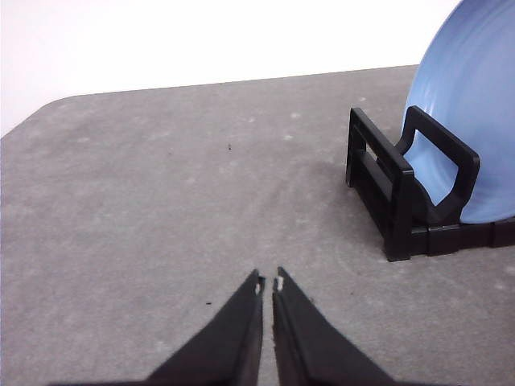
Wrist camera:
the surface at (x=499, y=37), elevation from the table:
12.9 cm
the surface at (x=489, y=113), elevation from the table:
7.5 cm
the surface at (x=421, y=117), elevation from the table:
7.4 cm
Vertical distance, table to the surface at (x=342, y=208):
0.0 cm
